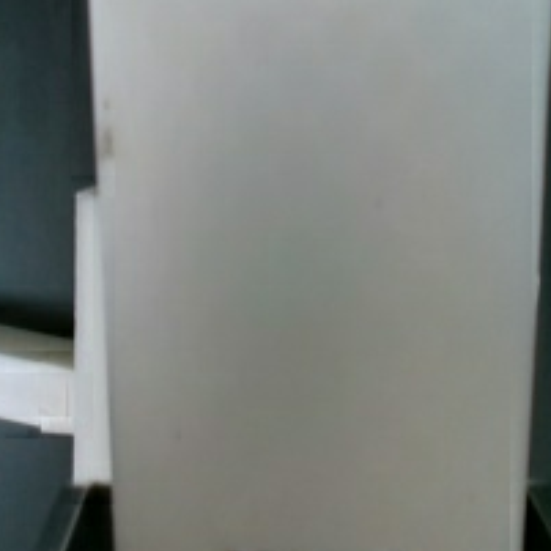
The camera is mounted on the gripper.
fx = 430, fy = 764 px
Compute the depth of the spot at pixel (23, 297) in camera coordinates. 0.254m.
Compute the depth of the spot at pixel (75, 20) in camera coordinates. 0.239m.
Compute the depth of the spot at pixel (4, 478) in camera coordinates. 0.261m.
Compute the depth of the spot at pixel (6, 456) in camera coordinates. 0.259m.
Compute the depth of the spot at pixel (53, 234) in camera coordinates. 0.251m.
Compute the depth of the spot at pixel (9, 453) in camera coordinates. 0.259m.
